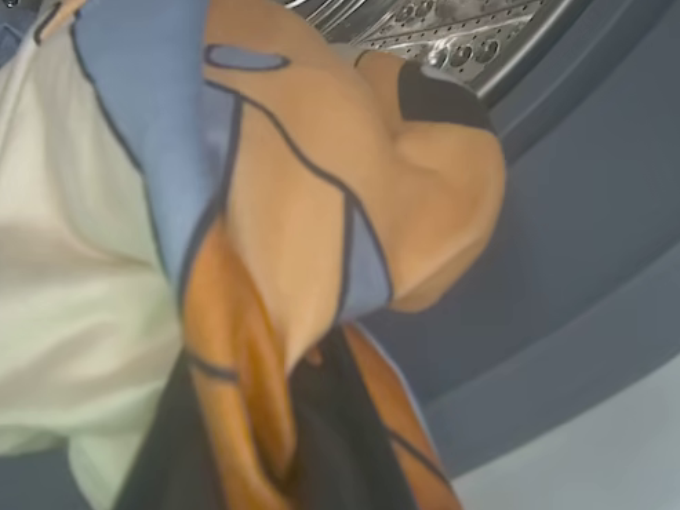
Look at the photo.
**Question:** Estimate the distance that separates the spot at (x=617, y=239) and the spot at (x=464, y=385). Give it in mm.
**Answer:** Around 39mm.

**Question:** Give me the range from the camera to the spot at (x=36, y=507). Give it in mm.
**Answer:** Around 136mm.

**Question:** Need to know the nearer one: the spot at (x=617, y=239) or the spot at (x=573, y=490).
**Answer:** The spot at (x=617, y=239) is closer.

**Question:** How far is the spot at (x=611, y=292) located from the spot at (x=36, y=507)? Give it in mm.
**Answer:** About 118mm, straight-line.

